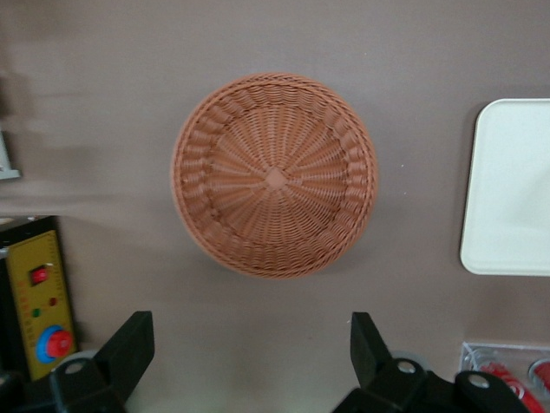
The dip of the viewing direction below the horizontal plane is 77 degrees.
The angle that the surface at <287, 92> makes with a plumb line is 29 degrees.
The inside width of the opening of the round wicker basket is 27 centimetres.
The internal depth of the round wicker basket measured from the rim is 5 centimetres.
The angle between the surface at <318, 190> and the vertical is 86 degrees.
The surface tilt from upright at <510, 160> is 89 degrees.
